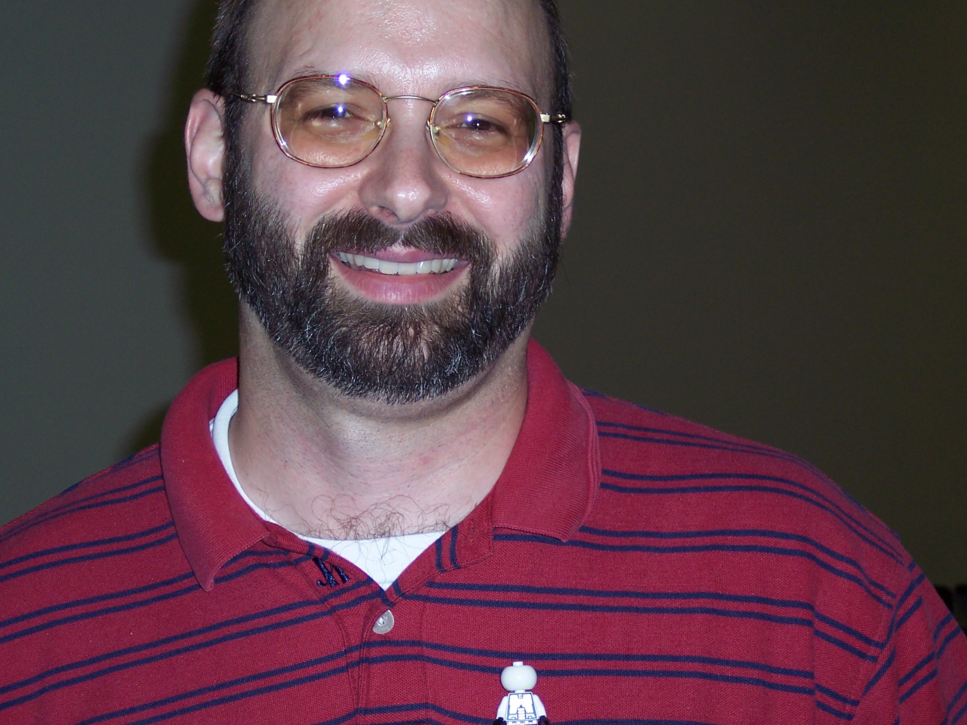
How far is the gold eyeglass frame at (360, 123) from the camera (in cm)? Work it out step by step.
Edge pixels: (233, 94), (567, 117)
Actual size ~ 16.2 cm
Size in pixels = sqrt((567 - 233)**2 + (117 - 94)**2) = 335 px
Focal length ~ 2760 px
Distance = focal length * actual size / size in pixels = 2760 * 16.2 / 335 = 133.5 cm
